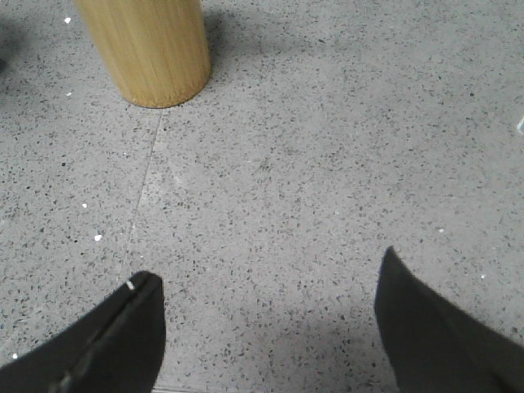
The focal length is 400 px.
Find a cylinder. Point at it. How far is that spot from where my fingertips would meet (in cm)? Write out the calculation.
Where the fingertips would meet: pixel (269, 297), depth ~ 11.7 cm
Cylinder: pixel (150, 41), depth ~ 26.3 cm
Ahead = object depth - fingertip depth = 26.3 - 11.7 = 14.6 cm
Right of the fingertips ~ -7.4 cm
Down from the fingertips ~ -12.6 cm
Straight-line distance = sqrt(ahead**2 + right**2 + down**2) = sqrt(14.6**2 + (-7.4)**2 + (-12.6)**2) = 20.7 cm
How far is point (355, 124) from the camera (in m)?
0.302
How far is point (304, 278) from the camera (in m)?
0.246
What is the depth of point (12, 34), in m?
0.370
